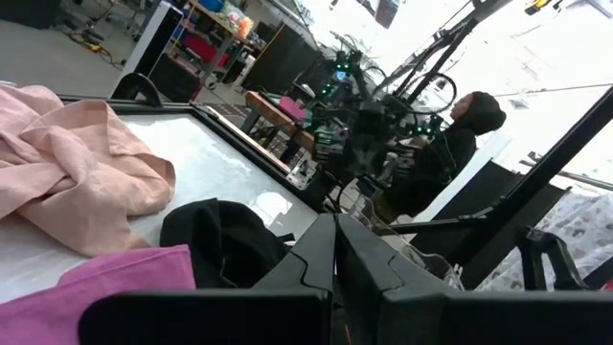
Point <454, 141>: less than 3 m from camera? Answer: Yes.
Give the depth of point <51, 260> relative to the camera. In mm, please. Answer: 245 mm.
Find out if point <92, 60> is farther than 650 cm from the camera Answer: No.
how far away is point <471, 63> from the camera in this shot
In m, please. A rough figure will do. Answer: 3.99 m.
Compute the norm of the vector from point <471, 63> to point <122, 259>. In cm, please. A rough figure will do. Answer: 464 cm.
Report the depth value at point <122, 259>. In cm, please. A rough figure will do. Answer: 21 cm.
